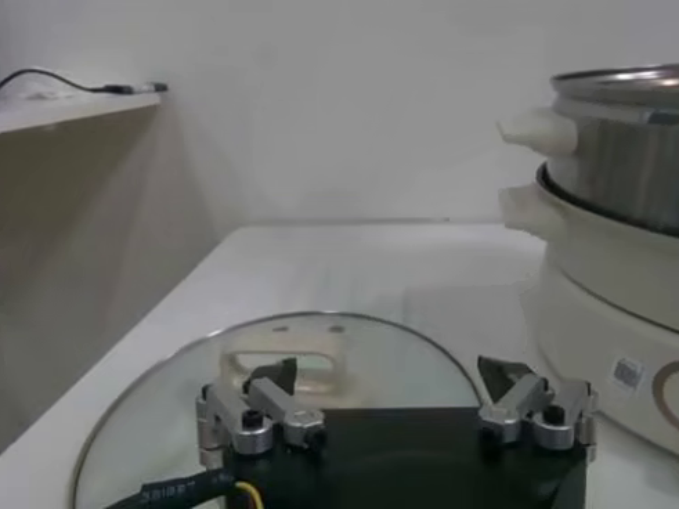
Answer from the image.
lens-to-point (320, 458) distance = 146 mm
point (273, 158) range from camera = 690 mm
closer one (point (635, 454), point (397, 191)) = Point (635, 454)
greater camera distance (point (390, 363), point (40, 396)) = Point (40, 396)
